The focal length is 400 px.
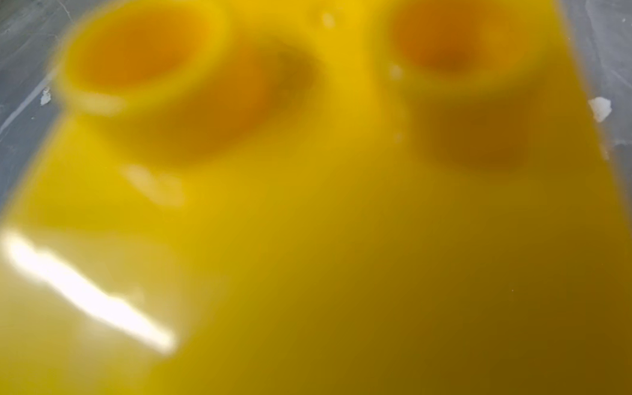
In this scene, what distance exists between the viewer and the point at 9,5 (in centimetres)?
31.3

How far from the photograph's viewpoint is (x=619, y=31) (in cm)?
13.8

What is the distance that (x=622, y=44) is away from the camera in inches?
5.31

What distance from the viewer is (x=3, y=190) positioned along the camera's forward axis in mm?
207

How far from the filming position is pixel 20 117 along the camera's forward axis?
0.765 feet

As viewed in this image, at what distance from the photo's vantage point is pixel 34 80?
0.248 m
